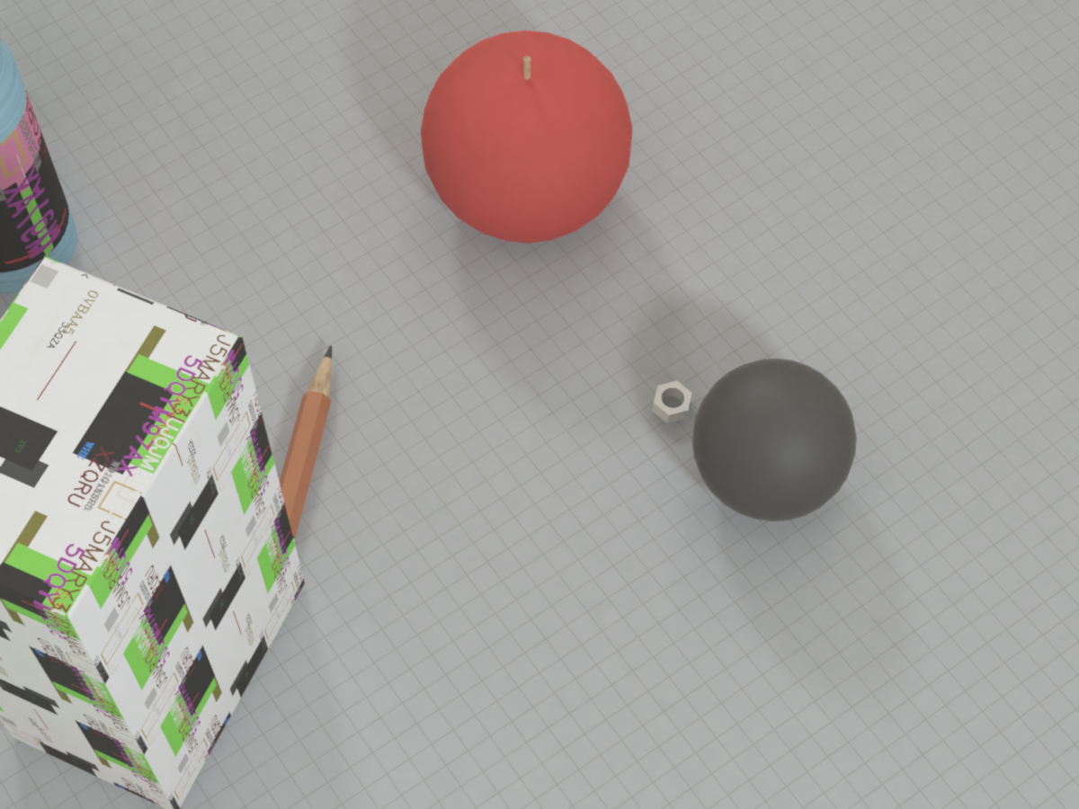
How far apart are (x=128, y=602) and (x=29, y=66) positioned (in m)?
0.339

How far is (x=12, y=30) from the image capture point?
0.790 m

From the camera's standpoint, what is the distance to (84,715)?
0.570 m

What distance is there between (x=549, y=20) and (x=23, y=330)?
337 millimetres

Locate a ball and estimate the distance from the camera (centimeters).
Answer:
(774, 440), 64.2 centimeters

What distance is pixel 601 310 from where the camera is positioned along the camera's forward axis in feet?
2.389

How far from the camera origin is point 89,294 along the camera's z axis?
0.529 meters

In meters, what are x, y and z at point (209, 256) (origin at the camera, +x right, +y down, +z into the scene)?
(-0.127, -0.057, 0.738)

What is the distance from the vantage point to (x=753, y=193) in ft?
2.474

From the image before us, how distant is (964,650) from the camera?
0.664 m

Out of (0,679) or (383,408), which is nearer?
(0,679)

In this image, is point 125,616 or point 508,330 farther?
point 508,330

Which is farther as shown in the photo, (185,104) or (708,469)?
(185,104)

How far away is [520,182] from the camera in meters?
0.688

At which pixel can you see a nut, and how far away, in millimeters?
[674,392], 707 millimeters

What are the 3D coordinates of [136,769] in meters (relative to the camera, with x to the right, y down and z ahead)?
(-0.126, 0.114, 0.603)

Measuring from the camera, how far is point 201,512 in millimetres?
546

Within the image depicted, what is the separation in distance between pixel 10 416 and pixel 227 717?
174mm

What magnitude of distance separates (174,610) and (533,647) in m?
0.151
